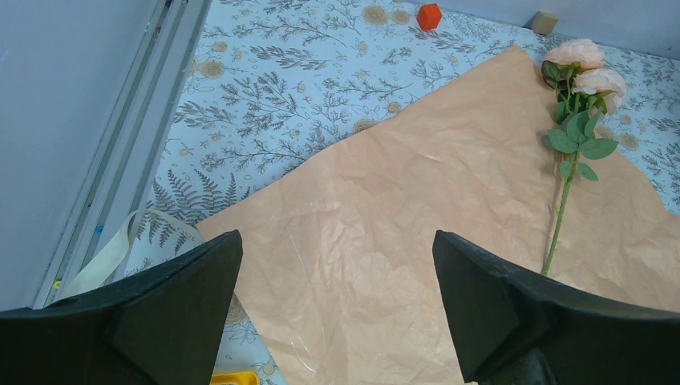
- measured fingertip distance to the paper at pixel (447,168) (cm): 33
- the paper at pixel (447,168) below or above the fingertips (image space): above
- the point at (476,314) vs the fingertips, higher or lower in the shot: lower
